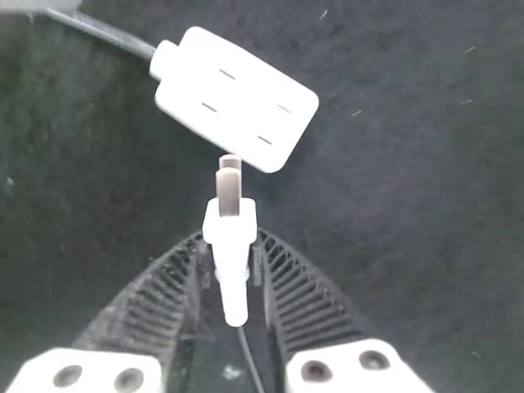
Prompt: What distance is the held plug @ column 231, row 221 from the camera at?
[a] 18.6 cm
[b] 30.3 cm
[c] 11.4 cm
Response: c

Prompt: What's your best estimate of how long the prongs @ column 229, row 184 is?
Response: 1.9 cm

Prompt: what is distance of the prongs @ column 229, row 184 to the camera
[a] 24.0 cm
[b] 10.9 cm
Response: b

